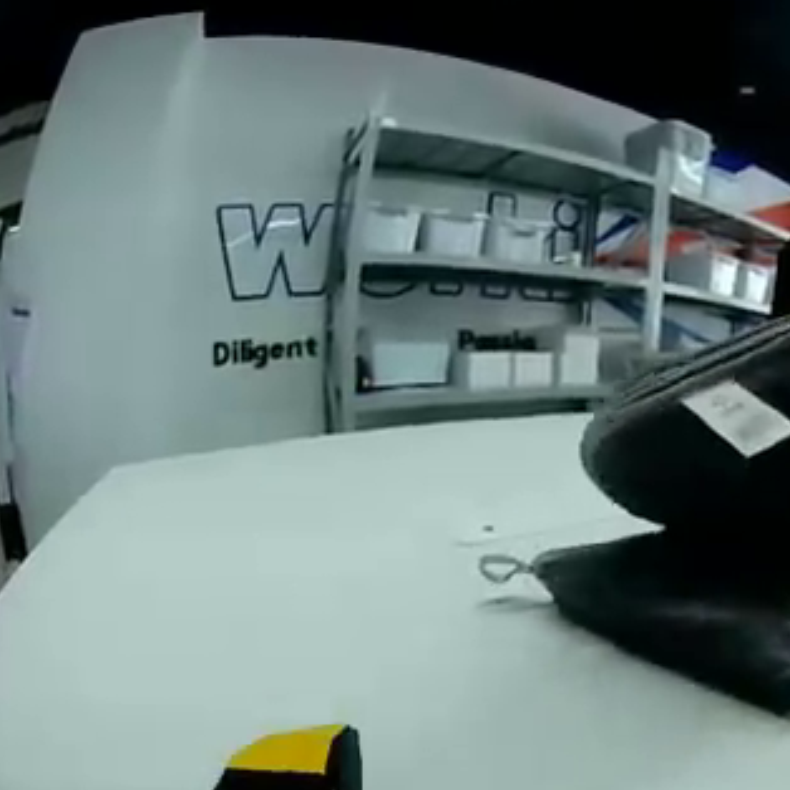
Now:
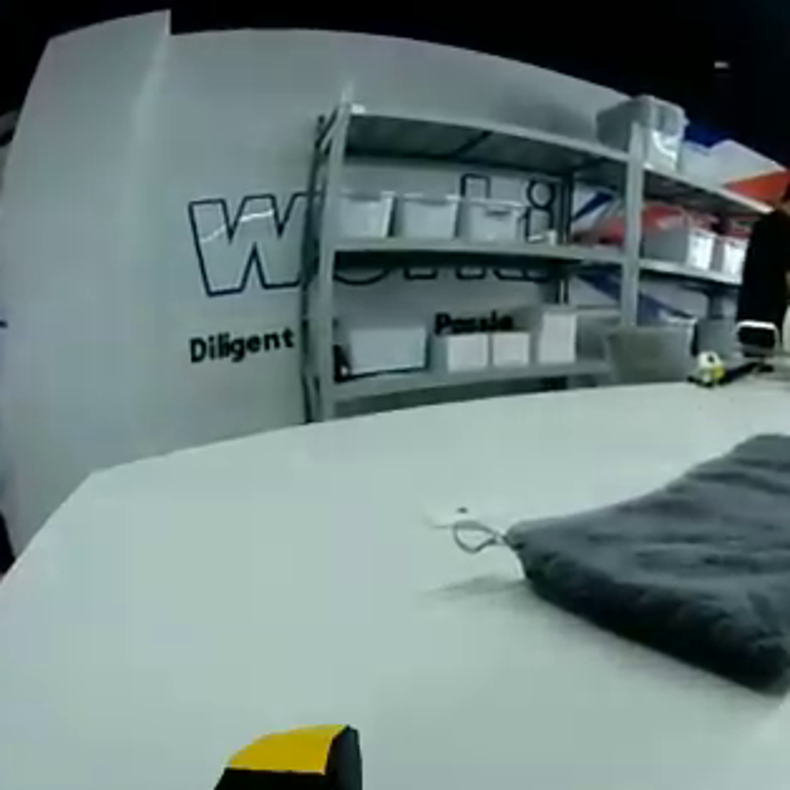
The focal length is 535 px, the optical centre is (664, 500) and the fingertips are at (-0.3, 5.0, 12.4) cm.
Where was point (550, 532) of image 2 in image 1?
[576, 558]
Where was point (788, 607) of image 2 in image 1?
out of view
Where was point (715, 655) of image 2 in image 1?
[736, 681]
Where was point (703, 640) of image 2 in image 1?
[723, 667]
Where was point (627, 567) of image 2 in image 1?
[649, 592]
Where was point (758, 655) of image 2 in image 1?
[780, 684]
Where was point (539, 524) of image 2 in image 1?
[566, 552]
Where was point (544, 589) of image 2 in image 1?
[566, 612]
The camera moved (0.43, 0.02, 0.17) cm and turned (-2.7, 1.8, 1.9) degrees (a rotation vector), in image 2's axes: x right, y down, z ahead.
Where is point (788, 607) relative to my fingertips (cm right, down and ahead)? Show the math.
In image 1: out of view, so can't triangulate
Depth: about 25.4 cm
Right of the camera: about 6.1 cm
Down from the camera: about 5.2 cm
From the fingertips = (right, down, depth) - fingertips = (6.1, 5.2, 25.4) - (-0.3, 5.0, 12.4) = (6.4, 0.2, 13.0) cm
If I closed now, would that point be between the fingertips? no
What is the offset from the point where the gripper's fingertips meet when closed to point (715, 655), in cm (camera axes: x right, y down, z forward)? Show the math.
In image 1: (736, 681)
Lens distortion: small
With the camera's turn undone = (736, 681) rotated by (2.7, -1.8, -1.9) degrees = (723, 651)
Shift in x = 723 - 715 = 8 px, too small to triangulate
Depth: about 23.9 cm
Right of the camera: about 2.4 cm
Down from the camera: about 7.1 cm
From the fingertips = (right, down, depth) - fingertips = (2.4, 7.1, 23.9) - (-0.3, 5.0, 12.4) = (2.7, 2.1, 11.5) cm
If I closed now, would that point be between the fingertips? no
